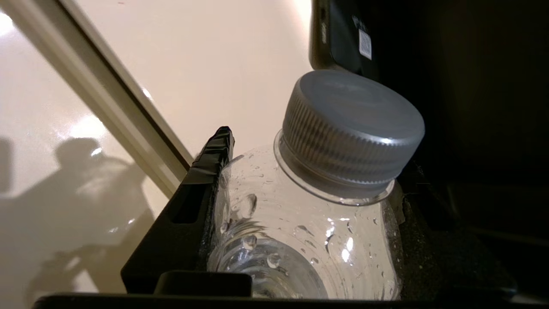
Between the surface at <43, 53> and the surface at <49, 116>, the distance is 5.3 centimeters.
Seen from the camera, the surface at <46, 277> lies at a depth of 23.4 centimeters.
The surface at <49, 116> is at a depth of 23.5 centimeters.
